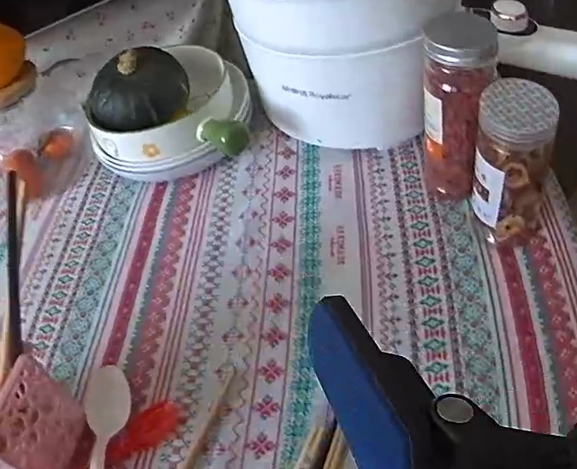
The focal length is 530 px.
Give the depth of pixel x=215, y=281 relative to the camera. 16.8 inches.
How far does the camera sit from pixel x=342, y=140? 18.8 inches.
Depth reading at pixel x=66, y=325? 16.2 inches.
